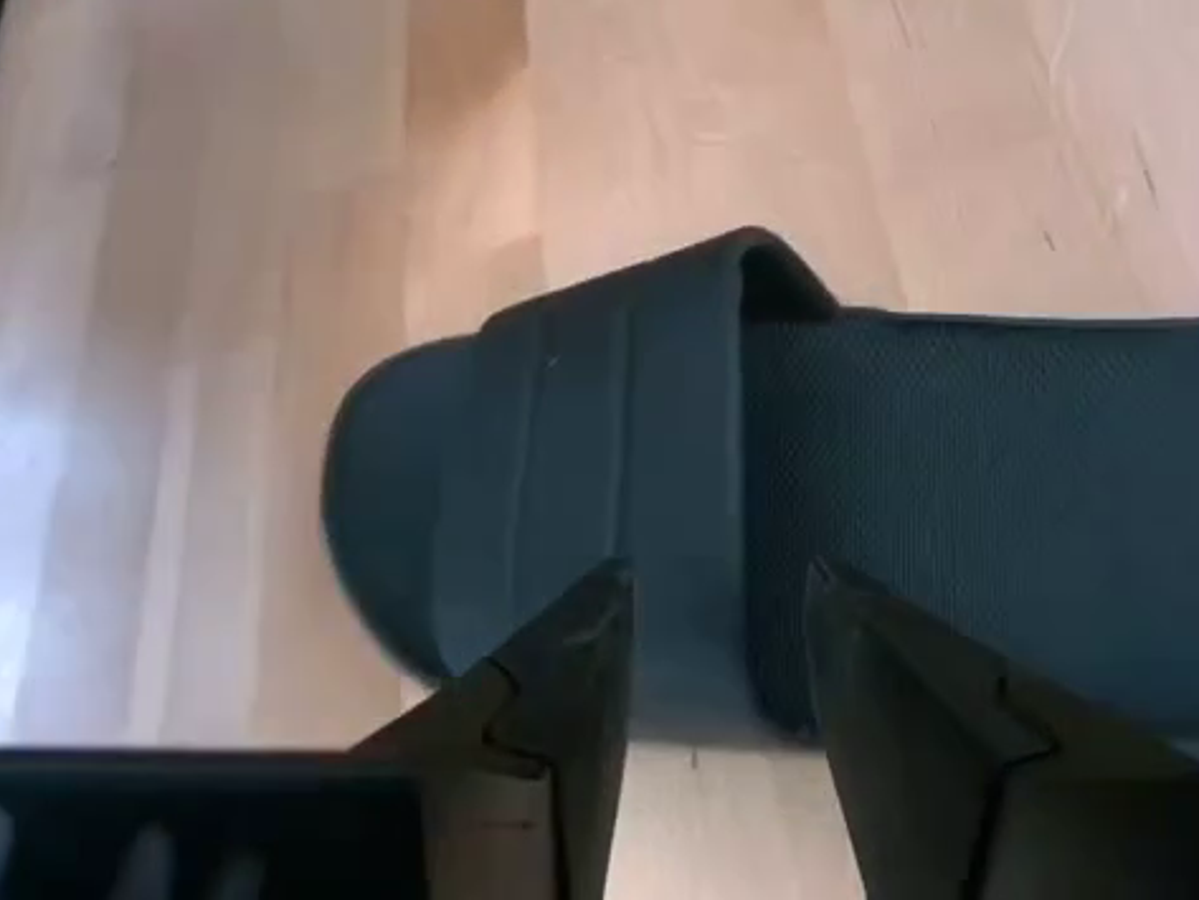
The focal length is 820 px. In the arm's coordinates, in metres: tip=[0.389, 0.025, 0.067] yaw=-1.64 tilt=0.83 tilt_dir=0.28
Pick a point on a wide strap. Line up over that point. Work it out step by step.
Wide strap: at (645, 470)
Spot straight below the gripper: (773, 632)
Gap right in the picture ≈ -0.018 m
Gap up in the picture ≈ 0.028 m
Picture right, in the arm's axes = (cos(yaw), sin(yaw)) = (cos(-1.64), sin(-1.64)) = (-0.069, -0.998)
Picture up, in the arm's axes = (-sin(yaw), cos(yaw)) = (0.998, -0.069)
Move = gap right * picture right + gap up * picture up = -0.018 * (-0.069, -0.998) + 0.028 * (0.998, -0.069) = (0.029, 0.016) m
Goal = tip + move = (0.389, 0.025) + (0.029, 0.016) = (0.418, 0.041) m
Length of the move = sqrt(0.029^2 + 0.016^2) = 0.033 m
Lined up before moving (within 0.02 m)? 0.033 >= 0.02, so no
